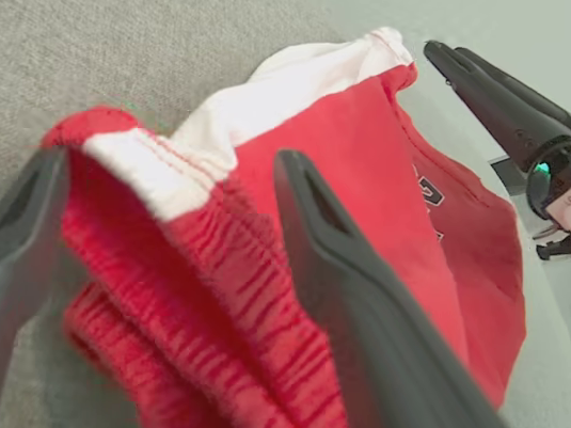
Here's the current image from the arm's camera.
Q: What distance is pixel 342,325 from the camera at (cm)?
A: 8.0 centimeters
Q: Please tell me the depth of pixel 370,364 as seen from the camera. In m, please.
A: 0.073 meters
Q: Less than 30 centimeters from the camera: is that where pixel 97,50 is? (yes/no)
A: Yes
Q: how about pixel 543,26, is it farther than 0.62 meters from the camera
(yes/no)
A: Yes
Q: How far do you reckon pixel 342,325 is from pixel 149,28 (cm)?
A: 13.8 centimeters
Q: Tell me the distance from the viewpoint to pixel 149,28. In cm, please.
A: 17.6 centimeters
